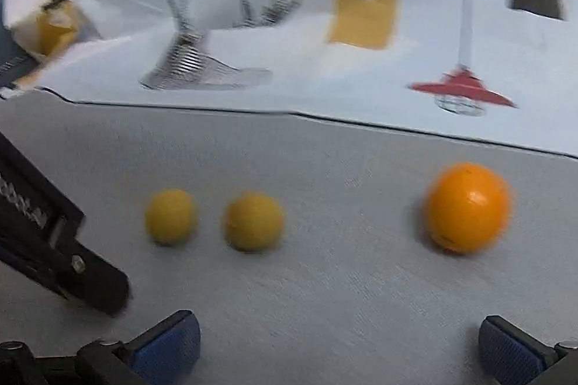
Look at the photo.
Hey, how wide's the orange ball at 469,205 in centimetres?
Around 3.7 cm across.
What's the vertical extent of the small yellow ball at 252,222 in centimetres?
It's 1.7 cm tall.
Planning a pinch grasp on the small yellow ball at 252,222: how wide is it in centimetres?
2.8 cm wide.
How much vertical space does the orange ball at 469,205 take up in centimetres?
Its top is 2.9 cm up.
